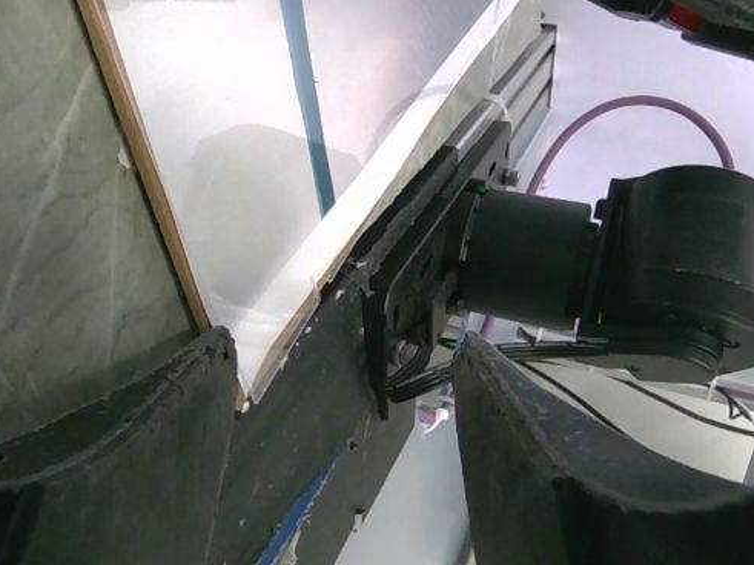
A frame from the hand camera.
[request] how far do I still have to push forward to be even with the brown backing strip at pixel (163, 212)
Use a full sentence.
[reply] For the fingertips to be even with the brown backing strip at pixel (163, 212), the arm must advance 1.0 centimeters.
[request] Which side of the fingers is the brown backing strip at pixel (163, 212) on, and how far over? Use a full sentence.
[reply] The arm's lateral step to align the jaws with the brown backing strip at pixel (163, 212) is 3.5 centimeters left.
